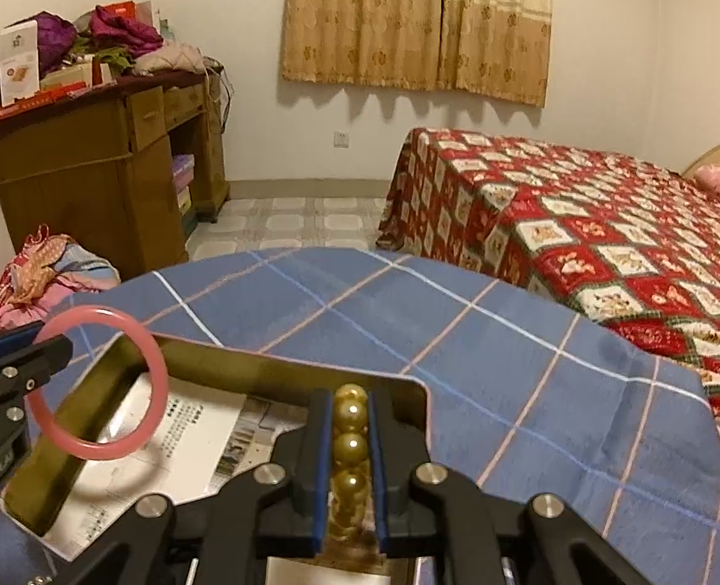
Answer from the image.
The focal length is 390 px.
[request] So how far away from us is the spot at (307,134) in this picture (metres)? Roughly is fine. Leave out the unit.
[reply] 2.0
[request] Please tell me the depth of the spot at (485,283) as seen from the camera. Answer in metres. Roughly is fine. Leave out the unit.
[reply] 0.4
[request] Give me the range from the camera to the spot at (397,204). Answer in metres. Roughly is fine. Leave out the unit.
[reply] 1.4
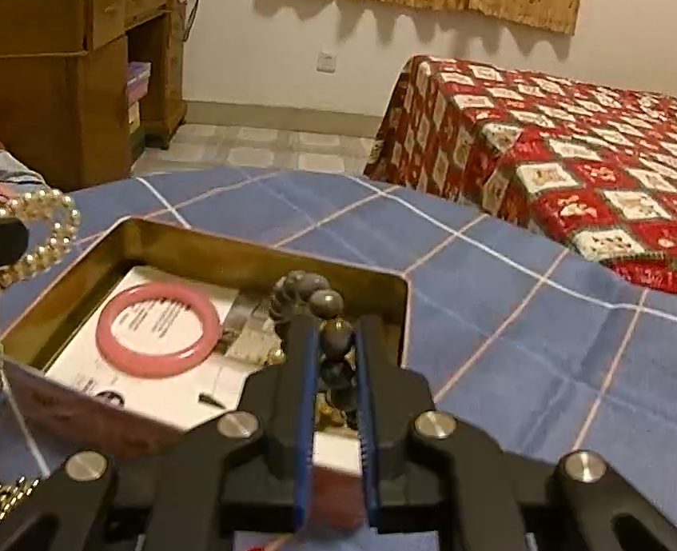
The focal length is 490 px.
[request] So how far away from us is the spot at (264,170) in this picture (metres)? Roughly is fine. Leave out the unit.
[reply] 0.5
[request] Please tell me the depth of the spot at (292,57) as seen from the camera. Answer in metres. Roughly is fine. Leave out the unit.
[reply] 2.1
[request] Give me the range from the camera to the spot at (5,132). Answer in metres. Roughly is fine. Leave out the unit.
[reply] 1.0
